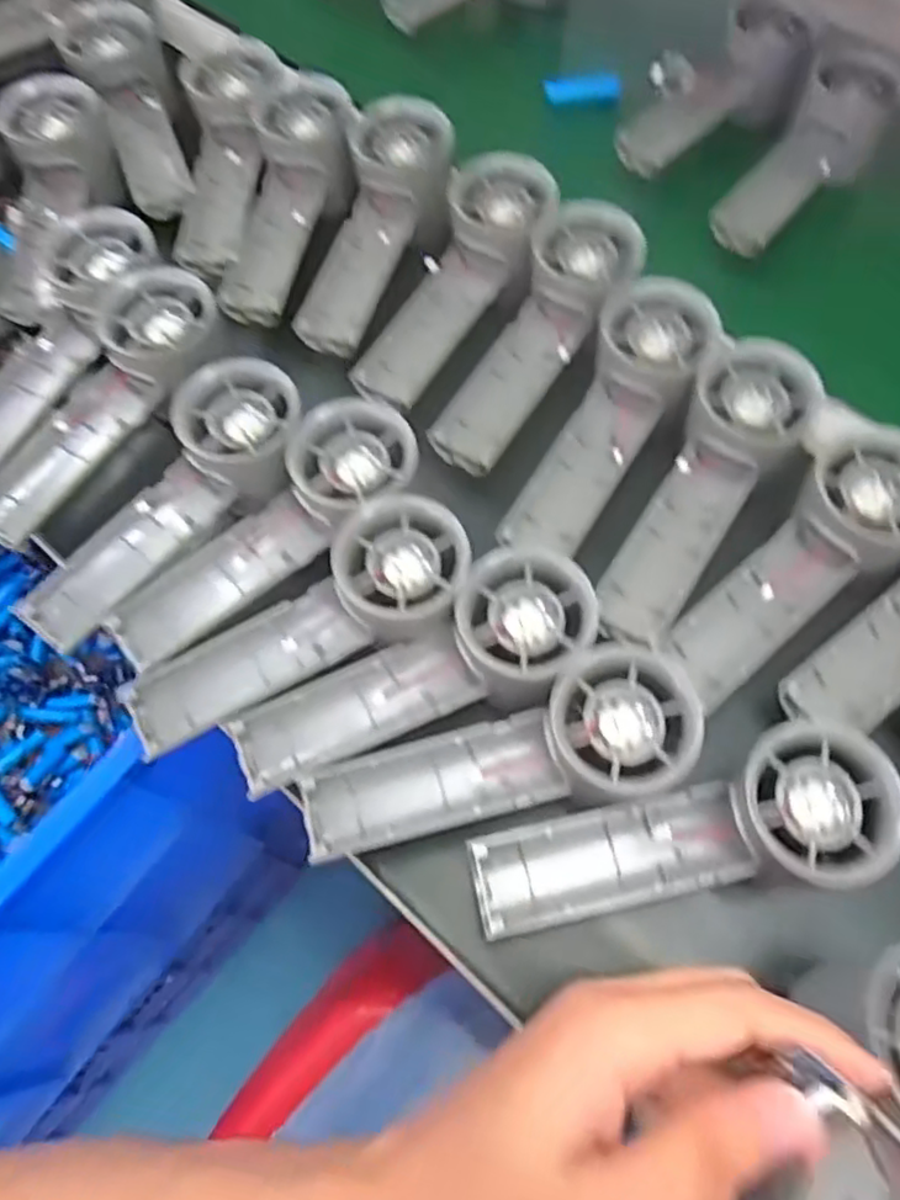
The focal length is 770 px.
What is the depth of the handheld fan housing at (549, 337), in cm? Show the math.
Endpoints: (623, 210), (436, 454)
Real size ≈ 16.0 cm
Apparent size = sqrt((623 - 436)^2 + (454 - 210)^2) = 307 px
Depth = focal length * real size / apparent size = 770 * 16.0 / 307 = 40.1 cm
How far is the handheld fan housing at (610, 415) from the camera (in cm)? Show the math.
Endpoints: (683, 281), (522, 546)
Real size ≈ 15.2 cm
Apparent size = sqrt((683 - 522)^2 + (546 - 281)^2) = 310 px
Depth = focal length * real size / apparent size = 770 * 15.2 / 310 = 37.8 cm
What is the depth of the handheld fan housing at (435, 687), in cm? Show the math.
Endpoints: (228, 734), (594, 590)
Real size ≈ 16.8 cm
Apparent size = sqrt((594 - 228)^2 + (734 - 590)^2) = 393 px
Depth = focal length * real size / apparent size = 770 * 16.8 / 393 = 32.9 cm
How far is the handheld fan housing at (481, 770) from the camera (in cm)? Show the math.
Endpoints: (300, 787), (702, 704)
Real size ≈ 16.5 cm
Apparent size = sqrt((702 - 300)^2 + (787 - 704)^2) = 410 px
Depth = focal length * real size / apparent size = 770 * 16.5 / 410 = 31.0 cm
